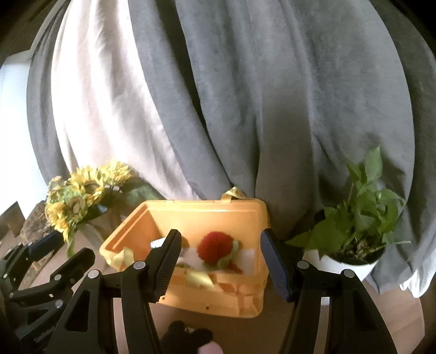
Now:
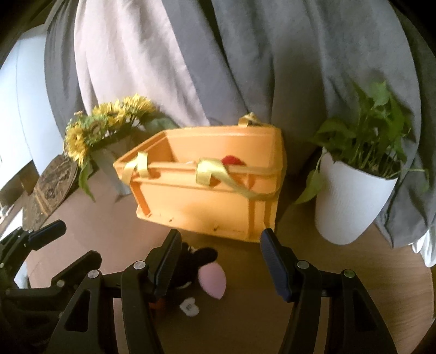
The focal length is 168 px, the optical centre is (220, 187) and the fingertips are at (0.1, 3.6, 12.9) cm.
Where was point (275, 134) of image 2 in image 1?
[259, 209]
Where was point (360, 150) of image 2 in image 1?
[349, 237]
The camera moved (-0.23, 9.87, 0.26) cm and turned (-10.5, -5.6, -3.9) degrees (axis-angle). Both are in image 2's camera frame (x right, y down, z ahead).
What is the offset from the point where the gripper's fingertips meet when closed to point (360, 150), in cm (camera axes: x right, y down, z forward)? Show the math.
Match in image 1: (349, 237)
Lens distortion: too large to triangulate
Depth by eye ≈ 16.3 cm
Right of the camera ≈ 18.8 cm
Down from the camera ≈ -4.9 cm
Offset = (right, down, depth) − fingertips = (18.8, -4.9, 16.3) − (0.1, 3.6, 12.9) = (18.7, -8.5, 3.4) cm
Between the fingers? no
